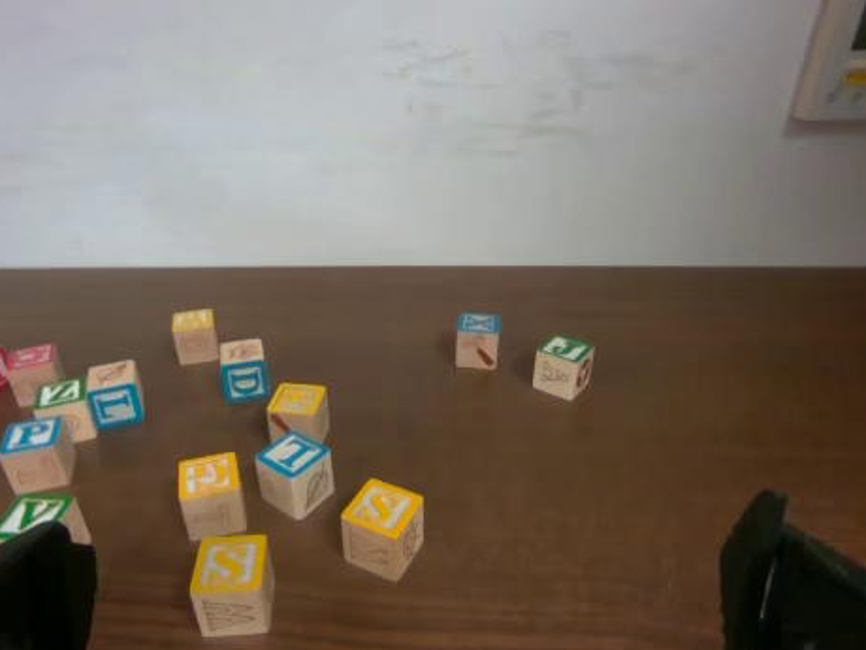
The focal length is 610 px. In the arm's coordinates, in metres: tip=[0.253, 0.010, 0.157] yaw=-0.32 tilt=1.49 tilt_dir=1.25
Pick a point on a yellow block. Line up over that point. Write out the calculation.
Yellow block: pixel (384, 507)
Spot straight below the gripper: below the picture
Offset right in the picture ~ -0.003 m
Offset up in the picture ~ 0.151 m
Picture right, in the arm's axes = (cos(yaw), sin(yaw)) = (cos(-0.32), sin(-0.32)) = (0.949, -0.315)
Picture up, in the arm's axes = (-sin(yaw), cos(yaw)) = (0.315, 0.949)
Move = offset right * picture right + offset up * picture up = -0.003 * (0.949, -0.315) + 0.151 * (0.315, 0.949) = (0.045, 0.144) m
Goal = tip + move = (0.253, 0.010) + (0.045, 0.144) = (0.298, 0.154) m
Distance to move = sqrt(0.045**2 + 0.144**2) = 0.151 m
Lined up before moving (within 0.02 m)? 0.151 >= 0.02, so no
